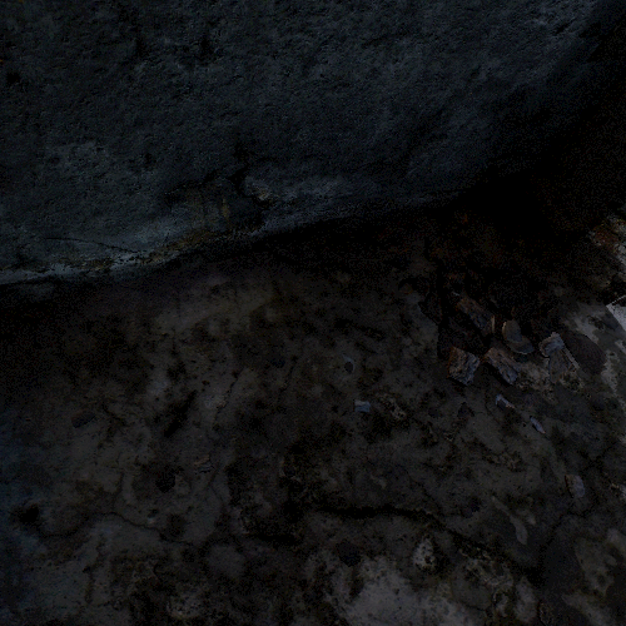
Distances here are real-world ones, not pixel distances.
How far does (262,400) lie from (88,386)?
1478 mm

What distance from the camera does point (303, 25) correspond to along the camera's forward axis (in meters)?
2.34

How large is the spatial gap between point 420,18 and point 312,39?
30.3 inches

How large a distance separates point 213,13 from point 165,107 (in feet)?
2.00

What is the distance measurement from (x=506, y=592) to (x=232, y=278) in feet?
11.6

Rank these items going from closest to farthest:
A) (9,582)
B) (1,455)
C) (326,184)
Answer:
1. (9,582)
2. (1,455)
3. (326,184)

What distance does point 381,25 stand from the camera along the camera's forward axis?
2.55m

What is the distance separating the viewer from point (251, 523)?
3114 mm

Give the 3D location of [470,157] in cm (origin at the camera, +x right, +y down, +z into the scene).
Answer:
(166, -167, 433)

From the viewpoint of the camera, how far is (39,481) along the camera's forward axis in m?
2.92

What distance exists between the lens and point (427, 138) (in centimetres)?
376

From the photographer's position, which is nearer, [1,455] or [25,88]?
[25,88]

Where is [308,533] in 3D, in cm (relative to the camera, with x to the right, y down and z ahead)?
(-5, 171, 317)

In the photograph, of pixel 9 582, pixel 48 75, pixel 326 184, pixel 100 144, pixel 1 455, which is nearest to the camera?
pixel 48 75

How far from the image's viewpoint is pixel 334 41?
2.51 metres

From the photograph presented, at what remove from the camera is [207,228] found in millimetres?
3596

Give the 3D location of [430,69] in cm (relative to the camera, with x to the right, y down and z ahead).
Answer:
(88, -185, 304)

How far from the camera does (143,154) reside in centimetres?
265

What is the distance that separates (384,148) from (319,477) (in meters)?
2.93

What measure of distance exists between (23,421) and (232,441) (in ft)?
5.44

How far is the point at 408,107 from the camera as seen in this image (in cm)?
330

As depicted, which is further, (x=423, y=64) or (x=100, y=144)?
(x=423, y=64)
